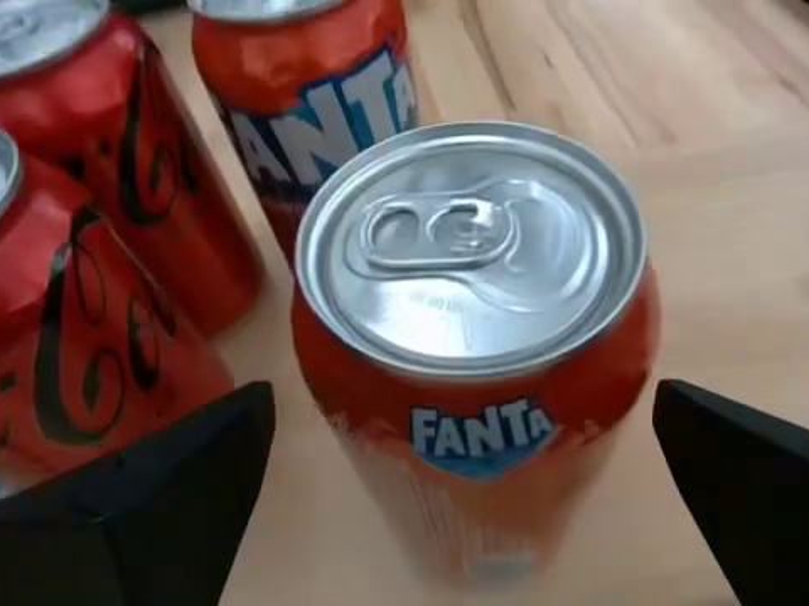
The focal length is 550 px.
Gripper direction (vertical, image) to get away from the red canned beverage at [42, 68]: down.
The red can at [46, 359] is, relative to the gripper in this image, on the left.
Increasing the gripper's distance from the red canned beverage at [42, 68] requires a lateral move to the right.
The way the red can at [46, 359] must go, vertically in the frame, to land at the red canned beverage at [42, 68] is up.
